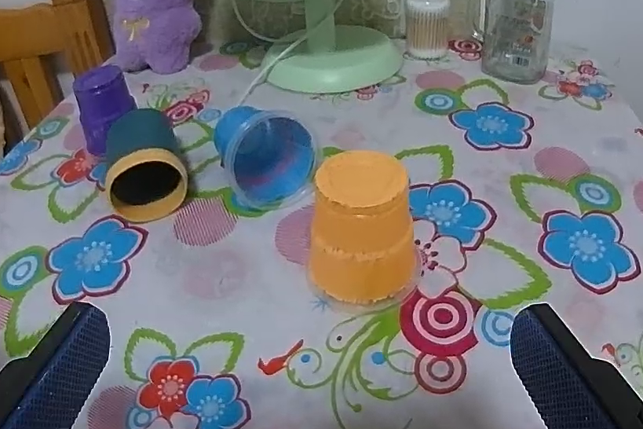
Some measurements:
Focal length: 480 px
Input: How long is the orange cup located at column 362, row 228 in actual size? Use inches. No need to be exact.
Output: 4in
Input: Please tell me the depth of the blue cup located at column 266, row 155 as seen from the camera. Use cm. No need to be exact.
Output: 42cm
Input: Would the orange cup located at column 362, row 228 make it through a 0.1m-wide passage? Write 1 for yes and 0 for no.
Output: 1
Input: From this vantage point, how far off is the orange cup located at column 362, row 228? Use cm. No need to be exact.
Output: 26cm
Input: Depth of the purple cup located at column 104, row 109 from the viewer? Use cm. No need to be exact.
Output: 44cm
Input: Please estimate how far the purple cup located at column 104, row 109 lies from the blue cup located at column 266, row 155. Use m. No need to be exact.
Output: 0.17m
